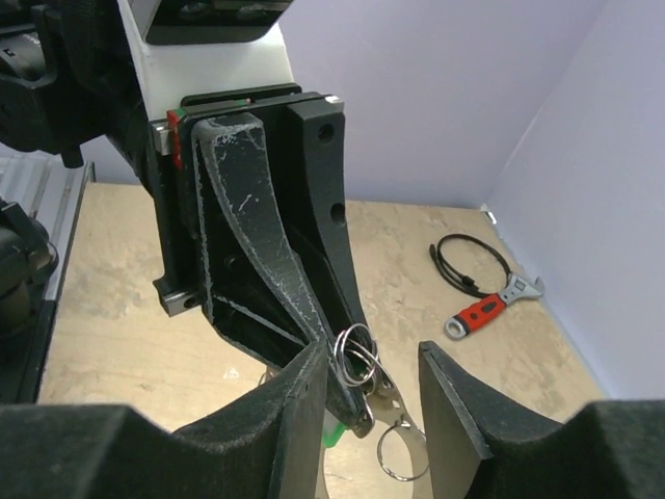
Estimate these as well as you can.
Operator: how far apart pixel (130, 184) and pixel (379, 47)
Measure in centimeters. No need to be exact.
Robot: Close to 44 centimeters.
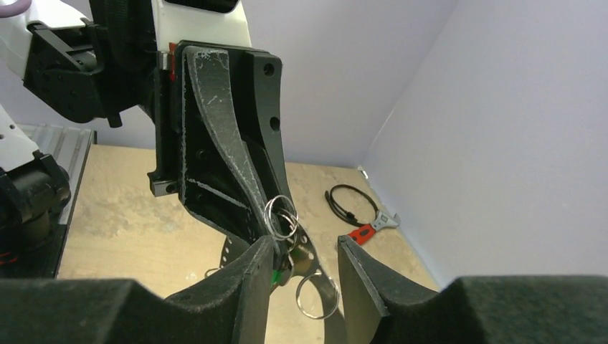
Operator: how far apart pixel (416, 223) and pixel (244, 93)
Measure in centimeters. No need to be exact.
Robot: Close to 73 centimeters.
